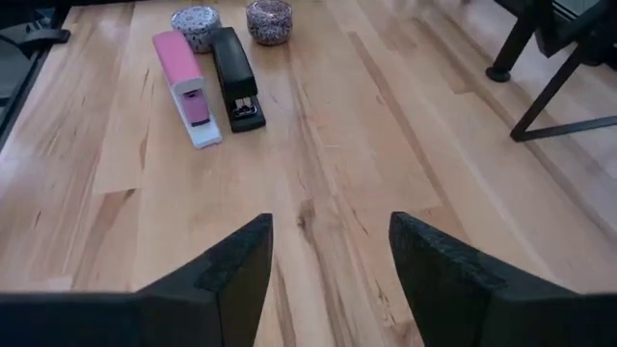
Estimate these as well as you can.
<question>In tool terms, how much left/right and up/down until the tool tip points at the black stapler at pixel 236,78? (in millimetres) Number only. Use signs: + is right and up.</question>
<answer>(-77, +36)</answer>
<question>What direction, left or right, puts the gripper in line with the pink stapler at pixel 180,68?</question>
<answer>left</answer>
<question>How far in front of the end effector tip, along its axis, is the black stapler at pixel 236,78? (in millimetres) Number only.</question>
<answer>208</answer>
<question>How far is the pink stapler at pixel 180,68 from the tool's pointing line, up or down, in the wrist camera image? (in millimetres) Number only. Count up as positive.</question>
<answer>+45</answer>
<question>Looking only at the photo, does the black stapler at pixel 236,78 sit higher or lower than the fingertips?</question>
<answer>higher</answer>
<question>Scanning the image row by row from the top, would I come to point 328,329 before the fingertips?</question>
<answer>no</answer>
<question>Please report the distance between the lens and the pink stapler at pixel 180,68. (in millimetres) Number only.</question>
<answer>273</answer>
